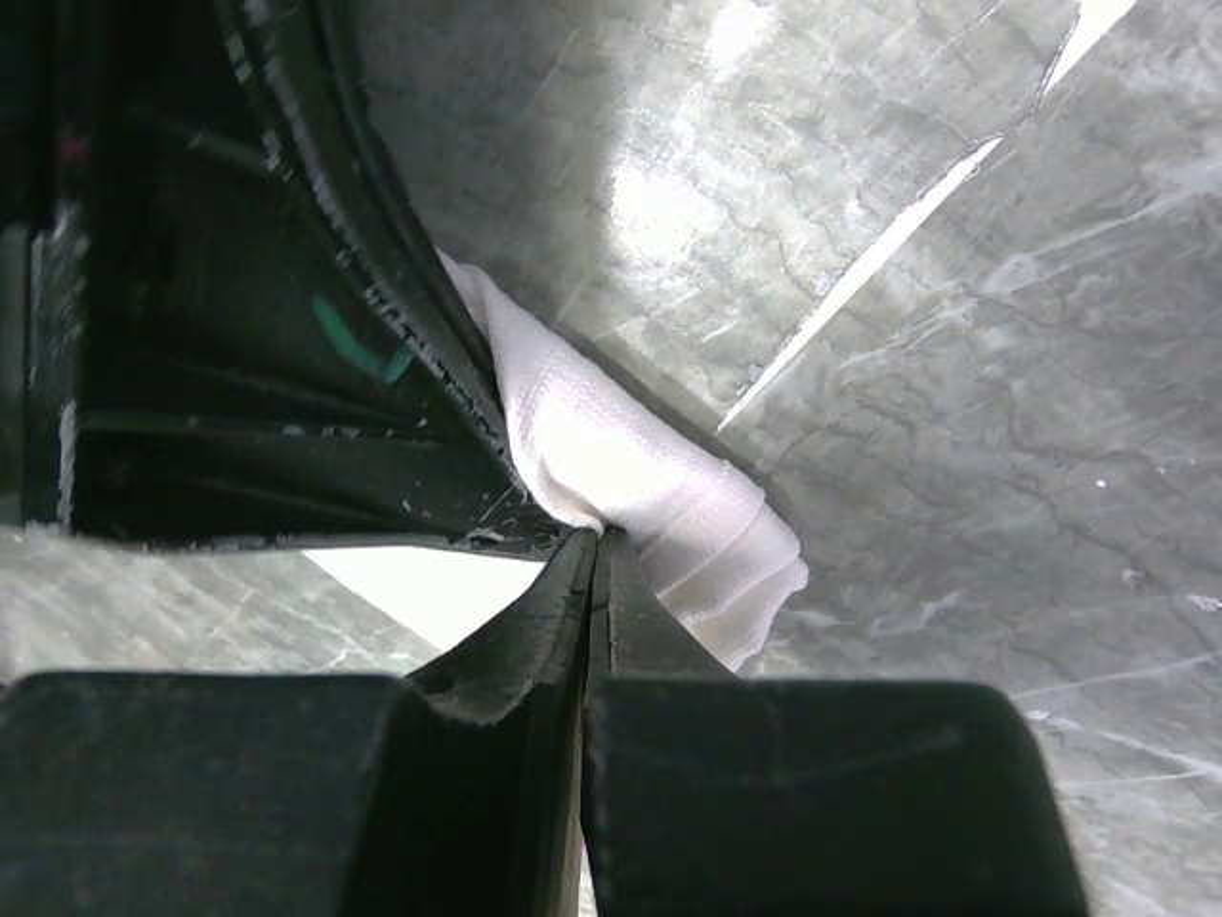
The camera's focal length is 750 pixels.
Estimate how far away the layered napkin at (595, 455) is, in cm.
13.8
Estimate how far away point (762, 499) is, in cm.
14.2
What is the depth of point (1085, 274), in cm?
10.7
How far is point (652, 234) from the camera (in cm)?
12.7
